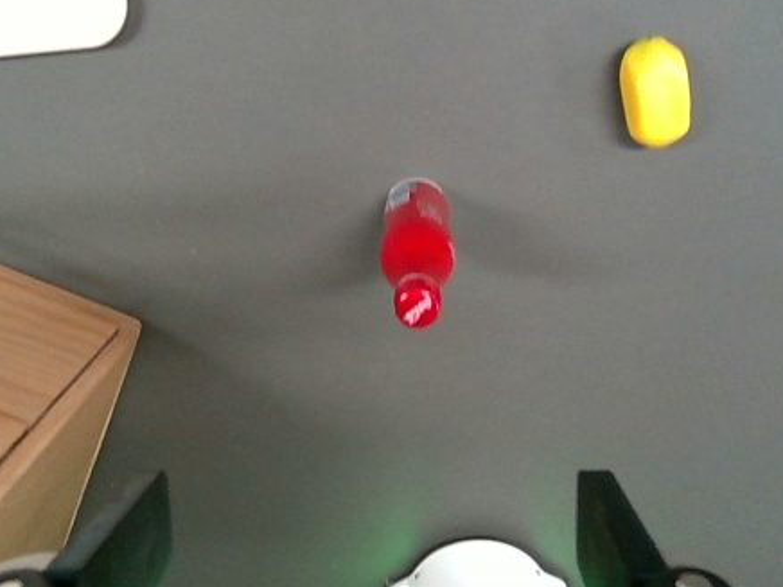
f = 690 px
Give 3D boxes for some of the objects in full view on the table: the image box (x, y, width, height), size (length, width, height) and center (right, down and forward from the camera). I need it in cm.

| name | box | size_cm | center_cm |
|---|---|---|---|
| red bottle | [381, 178, 73, 151] | [4.6, 4.1, 18.7] | [1.9, -4.1, 48.8] |

